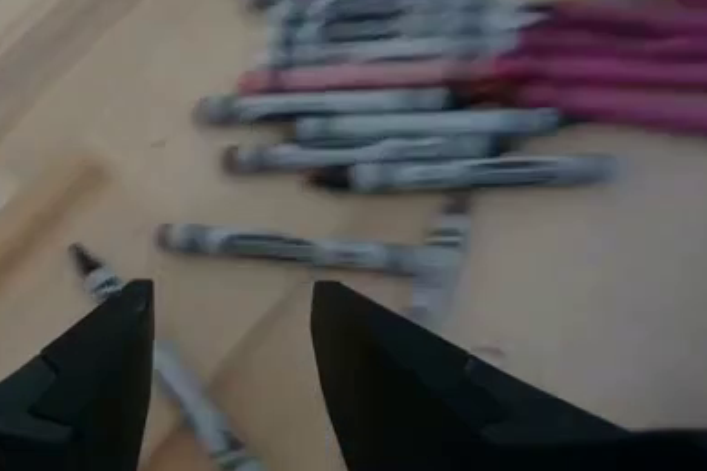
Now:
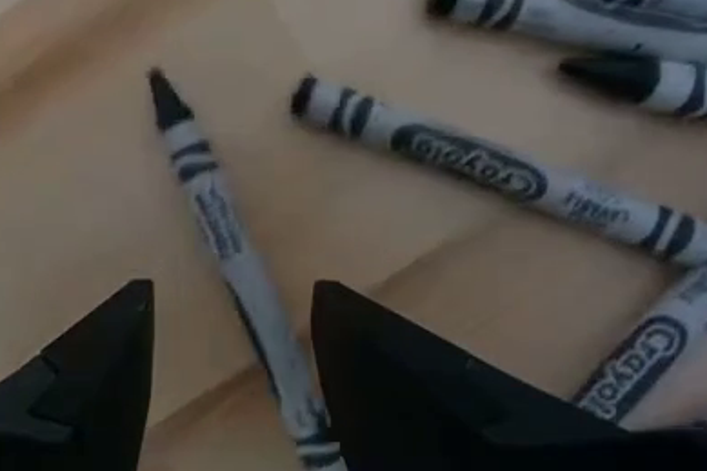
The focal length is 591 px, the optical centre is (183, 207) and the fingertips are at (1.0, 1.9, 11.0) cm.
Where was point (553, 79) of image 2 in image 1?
[305, 189]
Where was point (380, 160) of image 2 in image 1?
[221, 261]
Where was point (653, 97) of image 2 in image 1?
[355, 184]
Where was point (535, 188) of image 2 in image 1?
[313, 252]
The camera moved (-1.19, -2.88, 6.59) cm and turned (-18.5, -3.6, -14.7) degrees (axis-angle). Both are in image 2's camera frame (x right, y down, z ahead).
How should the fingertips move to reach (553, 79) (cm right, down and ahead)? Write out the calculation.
In image 1: (305, 189)
Lens distortion: small
With the camera's turn undone = (305, 189) rotated by (18.5, 3.6, 14.7) degrees = (378, 30)
Disparity in x = 378 − 553 = -175 px
Pixels from centre = 378 − 183 = 195 px
Depth = (focal length × move right − pixels from centre × move ahead) ÷ disparity = (591 × (-1.19) − 195 × 6.59) ÷ (-175) = (-703.29 − 1285.05) ÷ (-175) = -1988.34 ÷ (-175) = 11.4 cm
Right of the camera = (x − centre x) × depth ÷ focal length = (553 − 183) × 11.4 ÷ 591 = 7.1 cm
Down from the camera = (y − centre y) × depth ÷ focal length = (79 − 207) × 11.4 ÷ 591 = -2.5 cm
Offset = (right, down, depth) − fingertips = (7.1, -2.5, 11.4) − (1.0, 1.9, 11.0) = (6.1, -4.4, 0.4) cm
Between the fingers? no
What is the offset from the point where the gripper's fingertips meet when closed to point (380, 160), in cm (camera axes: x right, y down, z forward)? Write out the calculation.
In image 1: (221, 261)
Lens distortion: small
With the camera's turn undone = (221, 261) rotated by (18.5, 3.6, 14.7) degrees = (269, 83)
Disparity in x = 269 − 380 = -111 px
Pixels from centre = 269 − 183 = 86 px
Depth = (focal length × move right − pixels from centre × move ahead) ÷ disparity = (591 × (-1.19) − 86 × 6.59) ÷ (-111) = (-703.29 − 566.74) ÷ (-111) = -1270.03 ÷ (-111) = 11.4 cm
Right of the camera = (x − centre x) × depth ÷ focal length = (380 − 183) × 11.4 ÷ 591 = 3.8 cm
Down from the camera = (y − centre y) × depth ÷ focal length = (160 − 207) × 11.4 ÷ 591 = -0.9 cm
Offset = (right, down, depth) − fingertips = (3.8, -0.9, 11.4) − (1.0, 1.9, 11.0) = (2.8, -2.8, 0.4) cm
Between the fingers? no
